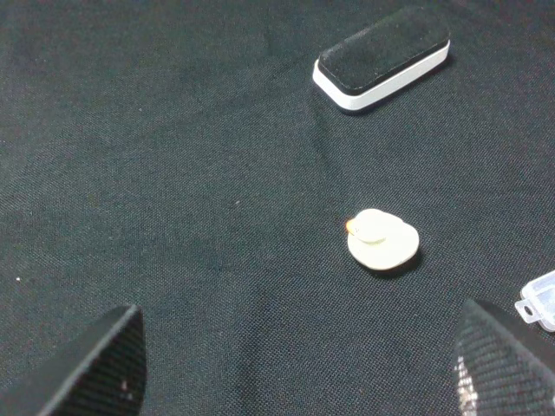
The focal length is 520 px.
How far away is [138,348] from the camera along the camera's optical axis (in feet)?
0.387

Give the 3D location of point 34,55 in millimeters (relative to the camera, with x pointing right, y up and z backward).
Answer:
(-238, 150, -509)

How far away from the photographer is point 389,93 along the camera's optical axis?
47.9 cm

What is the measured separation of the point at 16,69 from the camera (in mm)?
498

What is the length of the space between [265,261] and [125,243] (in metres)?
0.107

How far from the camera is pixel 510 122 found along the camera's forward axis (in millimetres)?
464

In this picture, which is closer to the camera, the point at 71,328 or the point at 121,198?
the point at 71,328

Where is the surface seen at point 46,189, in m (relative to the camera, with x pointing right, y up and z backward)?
(-0.189, 0.017, -0.424)

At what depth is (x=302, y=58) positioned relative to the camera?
0.508m

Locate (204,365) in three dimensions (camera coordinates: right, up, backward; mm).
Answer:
(-51, -102, -349)

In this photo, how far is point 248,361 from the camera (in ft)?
1.147

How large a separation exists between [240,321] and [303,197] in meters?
0.115

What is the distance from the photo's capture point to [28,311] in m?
0.370

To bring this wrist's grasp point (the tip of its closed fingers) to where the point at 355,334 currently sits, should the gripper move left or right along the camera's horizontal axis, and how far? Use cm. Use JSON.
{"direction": "right", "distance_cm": 4.7}

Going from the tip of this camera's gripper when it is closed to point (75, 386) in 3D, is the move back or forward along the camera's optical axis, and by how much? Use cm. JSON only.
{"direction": "back", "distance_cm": 3.5}

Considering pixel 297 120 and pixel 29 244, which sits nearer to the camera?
pixel 29 244

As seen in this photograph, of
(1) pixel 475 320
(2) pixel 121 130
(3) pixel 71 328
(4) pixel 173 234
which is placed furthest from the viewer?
(2) pixel 121 130

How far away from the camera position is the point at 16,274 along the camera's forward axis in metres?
0.385

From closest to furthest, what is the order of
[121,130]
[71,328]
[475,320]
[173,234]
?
[475,320], [71,328], [173,234], [121,130]

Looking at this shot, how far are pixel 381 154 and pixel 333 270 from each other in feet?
0.388

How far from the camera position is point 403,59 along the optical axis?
466 millimetres

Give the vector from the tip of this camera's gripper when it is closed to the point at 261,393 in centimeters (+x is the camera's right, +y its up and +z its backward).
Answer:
(-1.7, -8.7, -21.5)

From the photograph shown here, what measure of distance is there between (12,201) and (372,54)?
32.5 cm

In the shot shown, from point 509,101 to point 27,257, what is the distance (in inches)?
16.65

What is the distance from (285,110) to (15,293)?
10.28 inches

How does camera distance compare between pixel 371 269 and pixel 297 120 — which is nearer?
pixel 371 269

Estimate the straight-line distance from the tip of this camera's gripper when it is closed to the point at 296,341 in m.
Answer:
0.241
